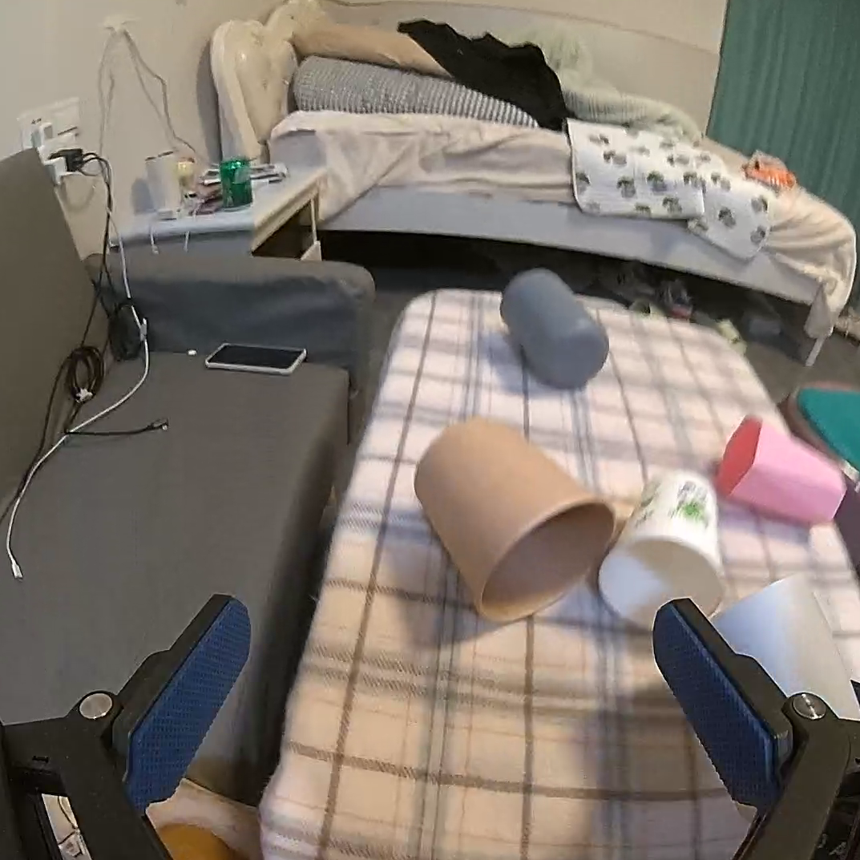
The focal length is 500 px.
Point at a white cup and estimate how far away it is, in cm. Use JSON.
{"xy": [666, 555], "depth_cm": 23.6}
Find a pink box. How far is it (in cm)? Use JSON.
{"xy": [769, 471], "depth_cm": 29.8}
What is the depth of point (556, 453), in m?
0.37
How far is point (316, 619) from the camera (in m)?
0.26
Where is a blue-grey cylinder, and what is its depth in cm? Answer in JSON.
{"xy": [559, 341], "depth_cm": 39.1}
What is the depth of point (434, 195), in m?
1.27
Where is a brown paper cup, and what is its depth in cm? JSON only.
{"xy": [514, 522], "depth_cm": 22.0}
